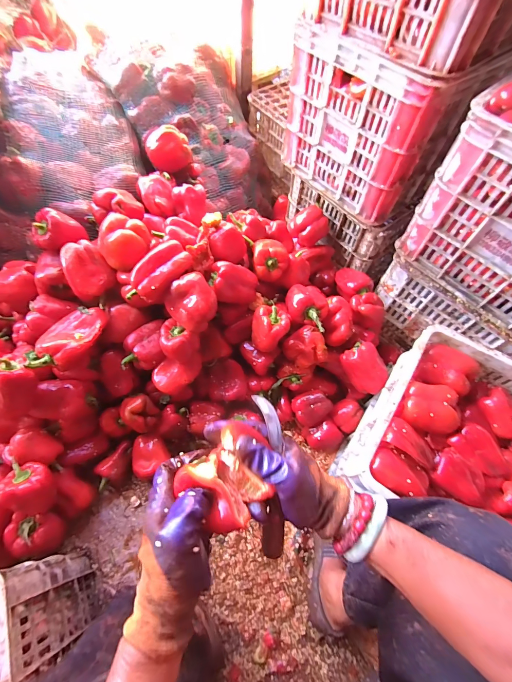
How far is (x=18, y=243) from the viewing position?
718mm

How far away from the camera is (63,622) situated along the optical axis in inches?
19.83

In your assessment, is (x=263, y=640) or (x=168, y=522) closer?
(x=168, y=522)

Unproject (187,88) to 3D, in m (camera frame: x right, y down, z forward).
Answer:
(-0.187, -0.695, 0.841)

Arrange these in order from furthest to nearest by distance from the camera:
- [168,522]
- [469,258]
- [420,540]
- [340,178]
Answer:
1. [340,178]
2. [469,258]
3. [420,540]
4. [168,522]

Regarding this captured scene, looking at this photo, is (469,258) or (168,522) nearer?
(168,522)

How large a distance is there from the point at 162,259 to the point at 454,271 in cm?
59.1

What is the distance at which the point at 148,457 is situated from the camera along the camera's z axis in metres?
0.697

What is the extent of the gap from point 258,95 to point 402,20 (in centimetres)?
64.0

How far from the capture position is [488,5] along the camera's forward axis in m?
0.415

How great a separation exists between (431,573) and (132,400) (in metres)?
0.584

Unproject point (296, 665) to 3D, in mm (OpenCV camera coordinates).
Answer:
(78, 628, 590)

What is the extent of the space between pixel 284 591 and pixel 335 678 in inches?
6.36

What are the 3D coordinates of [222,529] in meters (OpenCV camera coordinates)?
(-0.032, 0.178, 0.288)

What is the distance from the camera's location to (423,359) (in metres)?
0.613

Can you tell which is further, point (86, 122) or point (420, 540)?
point (86, 122)

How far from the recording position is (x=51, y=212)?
0.638m

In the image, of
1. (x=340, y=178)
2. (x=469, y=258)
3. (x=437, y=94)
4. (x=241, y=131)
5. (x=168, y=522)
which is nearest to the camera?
(x=168, y=522)

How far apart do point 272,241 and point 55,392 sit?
573mm

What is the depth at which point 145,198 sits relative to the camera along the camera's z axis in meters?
0.748

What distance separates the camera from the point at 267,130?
3.302 feet

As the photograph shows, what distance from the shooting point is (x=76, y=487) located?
647mm

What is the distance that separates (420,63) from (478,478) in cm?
68.5
